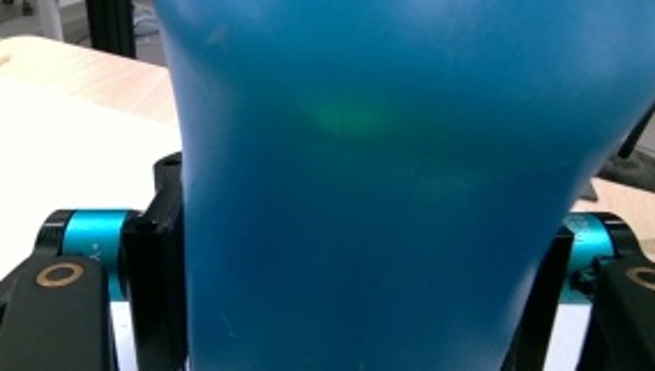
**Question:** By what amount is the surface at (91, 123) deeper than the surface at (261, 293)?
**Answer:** 25.3 cm

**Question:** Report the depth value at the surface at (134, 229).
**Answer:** 8.2 cm

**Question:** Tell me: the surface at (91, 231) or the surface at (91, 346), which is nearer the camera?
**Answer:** the surface at (91, 346)

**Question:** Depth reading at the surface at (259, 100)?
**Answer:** 4.6 cm

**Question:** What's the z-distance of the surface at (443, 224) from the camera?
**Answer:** 5.2 cm

